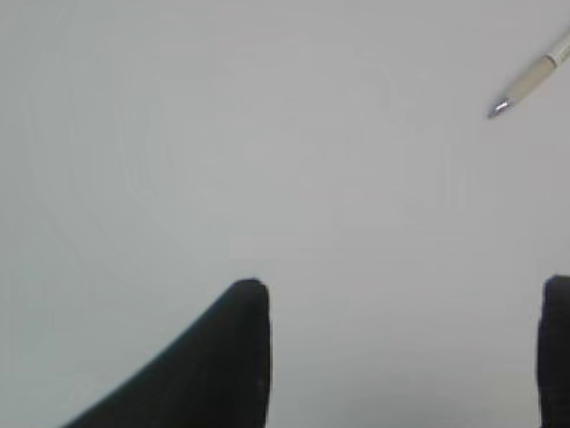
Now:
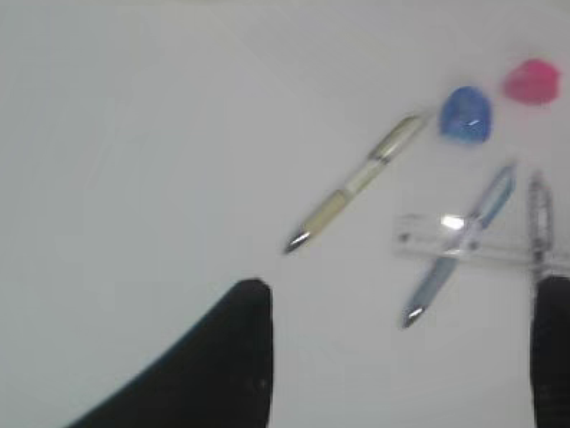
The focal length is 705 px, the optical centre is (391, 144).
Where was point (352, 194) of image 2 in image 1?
[558, 61]
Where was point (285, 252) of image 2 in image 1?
[488, 116]
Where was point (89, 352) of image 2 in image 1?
[307, 203]
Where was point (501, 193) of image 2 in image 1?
out of view
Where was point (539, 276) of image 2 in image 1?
out of view
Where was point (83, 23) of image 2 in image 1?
out of view
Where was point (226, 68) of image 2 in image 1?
out of view
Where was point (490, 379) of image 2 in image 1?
out of view
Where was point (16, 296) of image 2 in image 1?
[242, 149]
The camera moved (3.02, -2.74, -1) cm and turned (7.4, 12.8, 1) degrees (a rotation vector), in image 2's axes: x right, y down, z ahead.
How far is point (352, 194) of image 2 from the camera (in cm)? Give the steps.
Match in image 1: (558, 61)
Lens distortion: small
Without the rotation = (558, 61) rotated by (-7.4, -12.8, -1) degrees = (396, 152)
Parallax in x = 396 - 352 = 44 px
Pixels from centre = 396 - 391 = 5 px
Depth = (focal length × move right - pixels from centre × move ahead) / parallax = (705 × 3.02 - 5 × (-1)) / 44 = (2129.1 - (-5)) / 44 = 2134.1 / 44 = 48.5 cm
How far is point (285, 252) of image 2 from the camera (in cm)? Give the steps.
Match in image 1: (488, 116)
Lens distortion: small
Without the rotation = (488, 116) rotated by (-7.4, -12.8, -1) degrees = (330, 207)
Parallax in x = 330 - 285 = 45 px
Pixels from centre = 330 - 391 = -61 px
Depth = (focal length × move right - pixels from centre × move ahead) / parallax = (705 × 3.02 - (-61) × (-1)) / 45 = (2129.1 - 61) / 45 = 2068.1 / 45 = 46.0 cm
